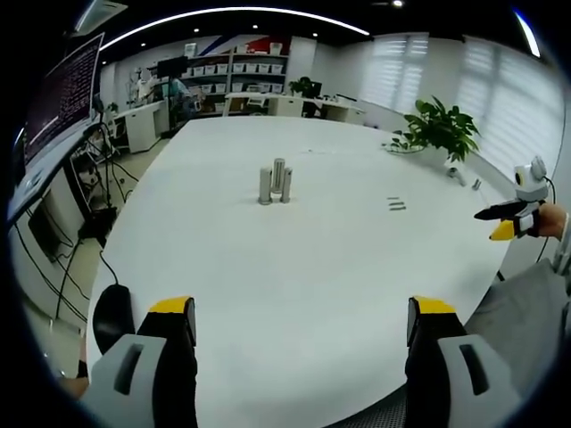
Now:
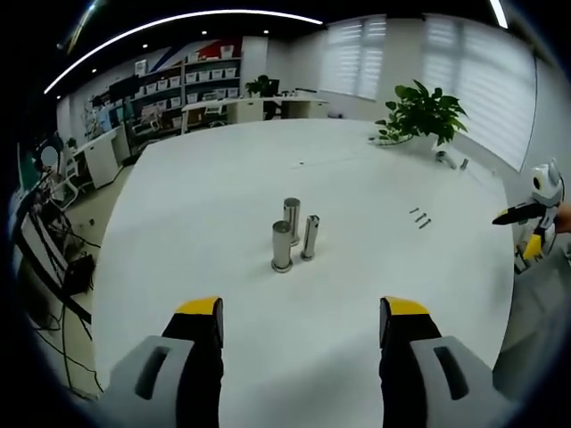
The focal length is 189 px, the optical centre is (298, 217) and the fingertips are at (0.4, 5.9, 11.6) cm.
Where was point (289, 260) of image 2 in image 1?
[269, 198]
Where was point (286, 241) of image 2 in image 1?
[268, 181]
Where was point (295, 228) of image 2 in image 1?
[280, 180]
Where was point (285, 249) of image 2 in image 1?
[267, 188]
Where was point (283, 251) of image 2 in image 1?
[265, 189]
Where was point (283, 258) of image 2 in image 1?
[265, 194]
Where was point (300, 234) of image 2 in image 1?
[281, 184]
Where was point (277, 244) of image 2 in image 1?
[262, 185]
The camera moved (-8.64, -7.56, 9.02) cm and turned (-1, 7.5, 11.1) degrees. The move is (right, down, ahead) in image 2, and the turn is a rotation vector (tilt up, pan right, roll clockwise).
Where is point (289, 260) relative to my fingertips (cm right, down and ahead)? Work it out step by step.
Same point in image 1: (269, 198)
Lens distortion: small
With the camera's turn undone = (269, 198) rotated by (1, -7.5, -11.1) degrees = (239, 203)
Disparity in y = 203 - 260 = -57 px
Pixels from centre = 203 - 217 = -14 px
Depth = (focal length * move down - pixels from centre * move ahead) / disparity = (189 * (-7.56) - (-14) * 9.02) / (-57) = (-1428.84 - (-126.28)) / (-57) = -1302.56 / (-57) = 22.9 cm
Right of the camera = (x - centre x) * depth / focal length = (289 - 298) * 22.9 / 189 = -1.1 cm
Down from the camera = (y - centre y) * depth / focal length = (260 - 217) * 22.9 / 189 = 5.2 cm
Offset = (right, down, depth) - fingertips = (-1.1, 5.2, 22.9) - (0.4, 5.9, 11.6) = (-1.5, -0.7, 11.3) cm
Would closing now pinch that exact spot? no
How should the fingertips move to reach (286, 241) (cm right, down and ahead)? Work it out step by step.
Same point in image 1: (268, 181)
Lens distortion: small
With the camera's turn undone = (268, 181) rotated by (1, -7.5, -11.1) degrees = (235, 185)
Disparity in y = 185 - 241 = -56 px
Pixels from centre = 185 - 217 = -32 px
Depth = (focal length * move down - pixels from centre * move ahead) / disparity = (189 * (-7.56) - (-32) * 9.02) / (-56) = (-1428.84 - (-288.64)) / (-56) = -1140.2 / (-56) = 20.4 cm
Right of the camera = (x - centre x) * depth / focal length = (286 - 298) * 20.4 / 189 = -1.3 cm
Down from the camera = (y - centre y) * depth / focal length = (241 - 217) * 20.4 / 189 = 2.6 cm
Offset = (right, down, depth) - fingertips = (-1.3, 2.6, 20.4) - (0.4, 5.9, 11.6) = (-1.7, -3.3, 8.8) cm
Would closing now pinch that exact spot? no
